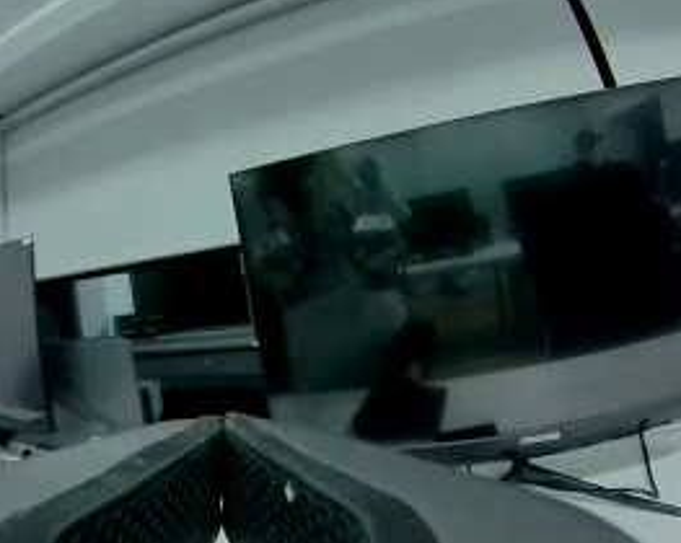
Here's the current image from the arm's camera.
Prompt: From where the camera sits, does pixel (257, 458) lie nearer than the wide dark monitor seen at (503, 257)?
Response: Yes.

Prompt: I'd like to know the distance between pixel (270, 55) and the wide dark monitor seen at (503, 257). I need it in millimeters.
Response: Approx. 743 mm.

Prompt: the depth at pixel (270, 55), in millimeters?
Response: Approx. 853 mm.

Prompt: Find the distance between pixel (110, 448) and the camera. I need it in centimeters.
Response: Approx. 7.3 cm.

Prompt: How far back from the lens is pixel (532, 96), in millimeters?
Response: Approx. 801 mm.

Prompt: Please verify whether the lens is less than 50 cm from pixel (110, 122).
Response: No.

